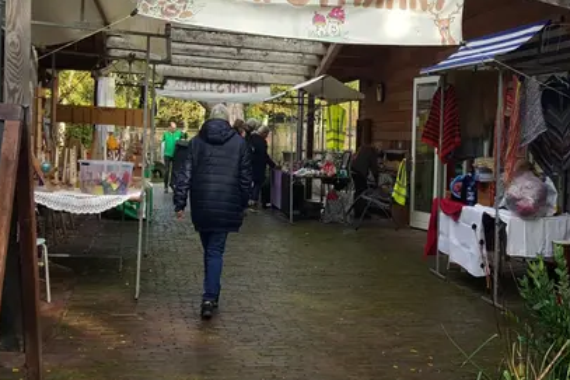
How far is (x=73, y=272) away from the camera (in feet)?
28.1

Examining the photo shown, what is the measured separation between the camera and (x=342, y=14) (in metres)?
6.06

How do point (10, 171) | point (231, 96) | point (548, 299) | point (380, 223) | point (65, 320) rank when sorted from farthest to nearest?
point (231, 96) > point (380, 223) > point (65, 320) > point (548, 299) > point (10, 171)

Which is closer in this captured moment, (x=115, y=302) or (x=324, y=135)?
(x=115, y=302)

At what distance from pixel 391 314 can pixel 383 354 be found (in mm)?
1183

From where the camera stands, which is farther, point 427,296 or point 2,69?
point 427,296

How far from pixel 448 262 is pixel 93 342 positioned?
425 cm

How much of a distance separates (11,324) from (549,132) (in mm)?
5244

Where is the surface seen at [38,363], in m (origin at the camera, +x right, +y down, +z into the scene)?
(-1.11, 0.78, 3.86)

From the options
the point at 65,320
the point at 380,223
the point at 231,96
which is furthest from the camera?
the point at 231,96

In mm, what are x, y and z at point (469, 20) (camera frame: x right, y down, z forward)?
(2690, -2474, 11576)

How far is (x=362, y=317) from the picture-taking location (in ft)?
21.9

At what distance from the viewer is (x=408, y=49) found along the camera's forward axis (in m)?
13.5

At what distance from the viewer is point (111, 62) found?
13.6 meters

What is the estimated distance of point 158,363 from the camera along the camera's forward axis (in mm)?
5330

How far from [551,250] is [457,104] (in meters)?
2.50

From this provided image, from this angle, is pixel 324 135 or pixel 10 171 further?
pixel 324 135

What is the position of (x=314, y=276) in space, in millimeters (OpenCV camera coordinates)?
(313, 904, 8519)

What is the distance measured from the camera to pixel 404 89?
13844 millimetres

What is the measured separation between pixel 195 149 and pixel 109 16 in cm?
327

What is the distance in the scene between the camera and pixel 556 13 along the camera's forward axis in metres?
8.88

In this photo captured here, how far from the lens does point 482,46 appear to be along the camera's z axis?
7369 mm

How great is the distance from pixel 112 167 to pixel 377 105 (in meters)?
8.12
